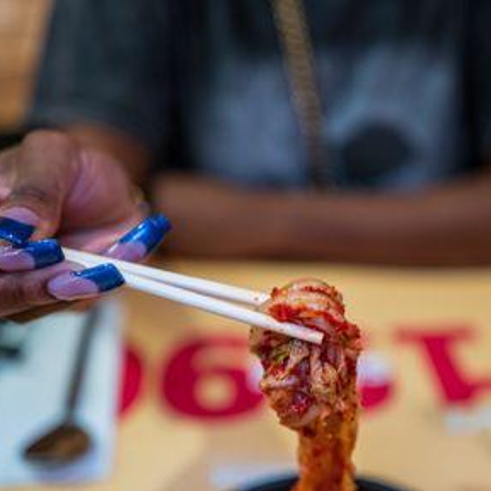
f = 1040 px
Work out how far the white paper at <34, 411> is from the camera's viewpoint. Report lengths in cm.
53.5 cm
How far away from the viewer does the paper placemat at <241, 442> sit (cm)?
53.2 cm
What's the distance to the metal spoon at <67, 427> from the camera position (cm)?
51.0 cm
